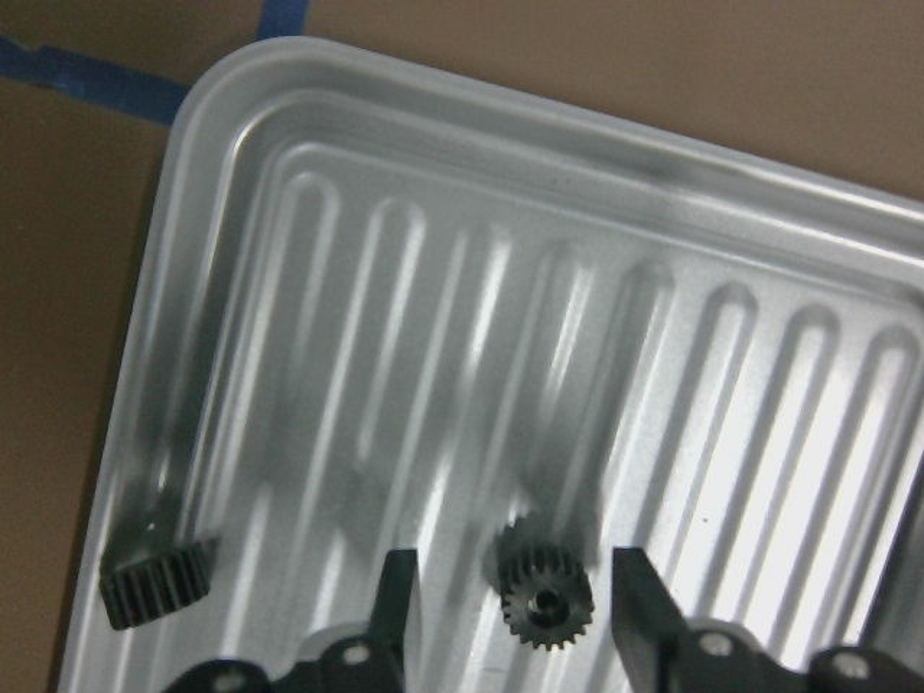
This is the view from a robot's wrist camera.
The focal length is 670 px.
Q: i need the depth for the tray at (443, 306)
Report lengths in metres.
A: Around 0.160 metres.
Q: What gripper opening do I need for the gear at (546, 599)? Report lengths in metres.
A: Around 0.020 metres.
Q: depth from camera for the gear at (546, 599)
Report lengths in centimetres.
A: Around 16.0 centimetres.
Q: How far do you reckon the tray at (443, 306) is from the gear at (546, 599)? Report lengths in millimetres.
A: Around 74 millimetres.
